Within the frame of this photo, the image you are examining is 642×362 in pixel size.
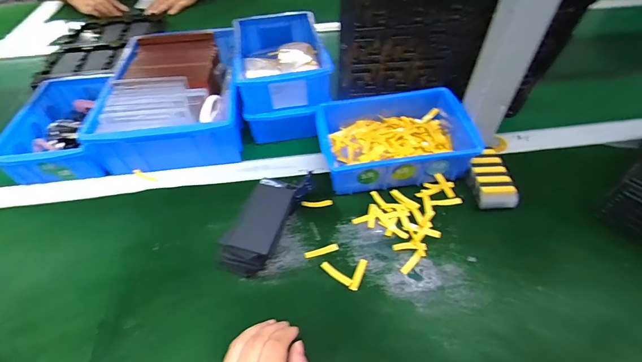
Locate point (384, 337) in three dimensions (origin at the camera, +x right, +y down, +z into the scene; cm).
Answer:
(6.2, 15.3, 32.0)

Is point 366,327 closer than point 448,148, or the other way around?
point 366,327

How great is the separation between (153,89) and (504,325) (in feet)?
1.796

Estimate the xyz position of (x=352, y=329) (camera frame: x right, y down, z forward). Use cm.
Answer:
(3.2, 14.8, 32.6)

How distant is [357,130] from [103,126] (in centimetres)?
35.1

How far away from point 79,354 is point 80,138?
26.0cm

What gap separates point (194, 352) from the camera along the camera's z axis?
31.8cm

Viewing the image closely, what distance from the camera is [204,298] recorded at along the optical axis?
1.164 ft

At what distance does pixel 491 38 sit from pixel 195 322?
446 millimetres

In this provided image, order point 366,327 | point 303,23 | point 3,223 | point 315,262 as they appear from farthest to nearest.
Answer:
point 303,23 > point 3,223 > point 315,262 > point 366,327

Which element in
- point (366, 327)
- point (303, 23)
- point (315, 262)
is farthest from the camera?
point (303, 23)

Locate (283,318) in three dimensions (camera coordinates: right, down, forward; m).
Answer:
(-0.039, 0.143, 0.341)

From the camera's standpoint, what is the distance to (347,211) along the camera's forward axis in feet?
1.413

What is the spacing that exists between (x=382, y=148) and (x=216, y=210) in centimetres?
24.3

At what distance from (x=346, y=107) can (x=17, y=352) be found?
467 mm

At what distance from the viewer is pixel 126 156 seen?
0.467m

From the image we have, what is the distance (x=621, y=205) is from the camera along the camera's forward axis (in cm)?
37.5

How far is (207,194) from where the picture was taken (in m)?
0.462

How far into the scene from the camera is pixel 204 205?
0.449 m

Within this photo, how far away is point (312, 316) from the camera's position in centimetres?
34.0

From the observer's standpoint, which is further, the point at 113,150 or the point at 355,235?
the point at 113,150

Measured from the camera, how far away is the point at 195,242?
40.5cm
